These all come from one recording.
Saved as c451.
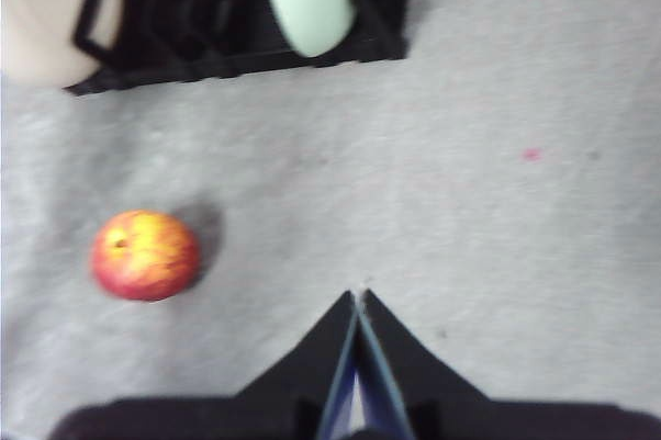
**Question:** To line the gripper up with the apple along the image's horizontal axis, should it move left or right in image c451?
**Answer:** Left

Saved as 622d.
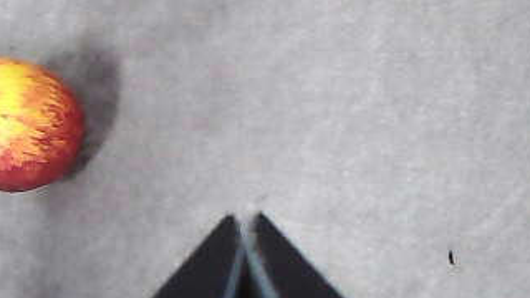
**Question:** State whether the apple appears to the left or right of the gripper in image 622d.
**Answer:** Left

